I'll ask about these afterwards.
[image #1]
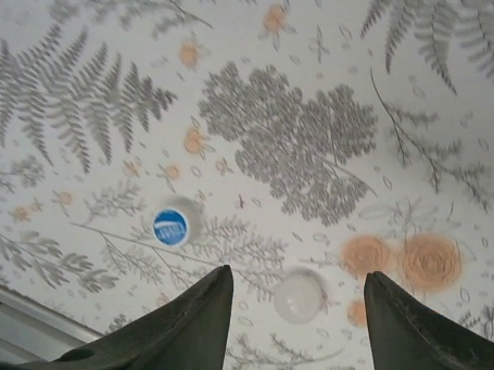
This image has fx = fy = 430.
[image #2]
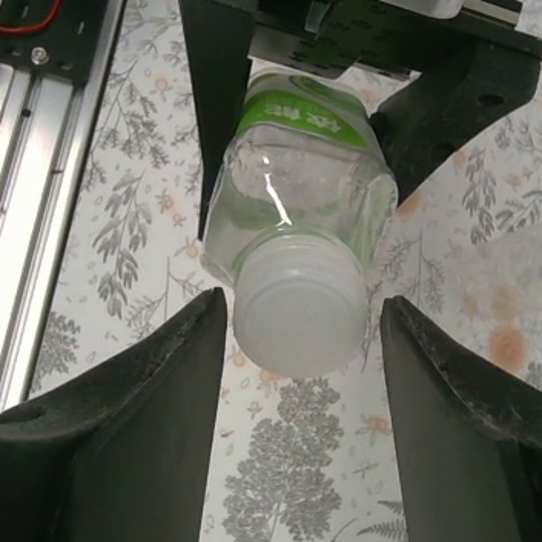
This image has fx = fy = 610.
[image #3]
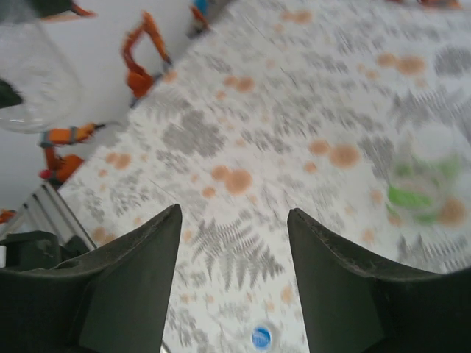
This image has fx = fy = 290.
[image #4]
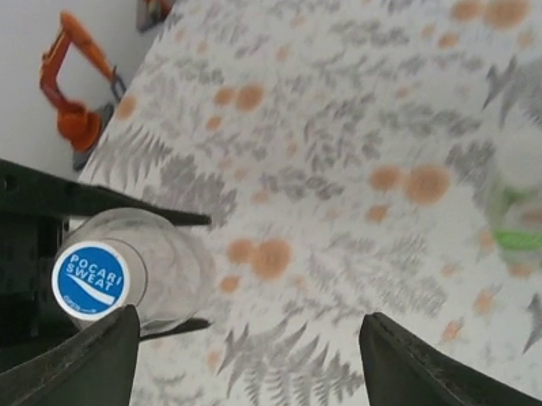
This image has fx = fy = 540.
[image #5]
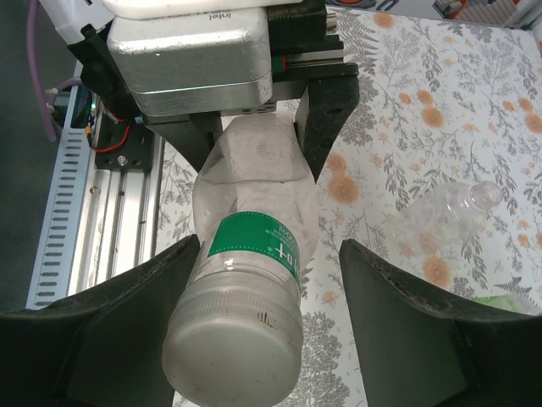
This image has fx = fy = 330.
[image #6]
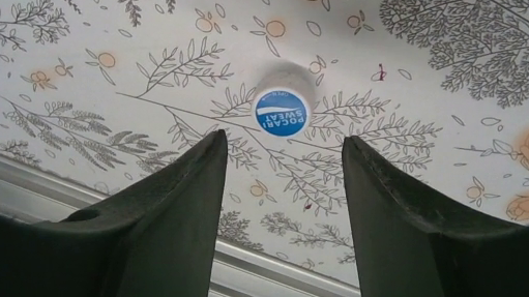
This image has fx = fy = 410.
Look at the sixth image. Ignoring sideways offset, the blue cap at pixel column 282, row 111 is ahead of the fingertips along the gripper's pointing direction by 0.033 metres.
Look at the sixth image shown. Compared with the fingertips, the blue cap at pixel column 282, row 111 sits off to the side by 0.001 metres to the left.
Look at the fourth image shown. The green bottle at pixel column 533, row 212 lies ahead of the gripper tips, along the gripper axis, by 0.154 metres.
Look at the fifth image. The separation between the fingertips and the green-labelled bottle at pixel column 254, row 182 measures 0.028 metres.
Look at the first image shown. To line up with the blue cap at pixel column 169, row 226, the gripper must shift left.
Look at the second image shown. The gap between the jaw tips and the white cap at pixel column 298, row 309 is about 0.008 metres.
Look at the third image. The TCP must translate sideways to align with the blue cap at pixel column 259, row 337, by 0.030 metres to the right.
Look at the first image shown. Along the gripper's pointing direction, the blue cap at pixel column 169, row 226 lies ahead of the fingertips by 0.103 metres.
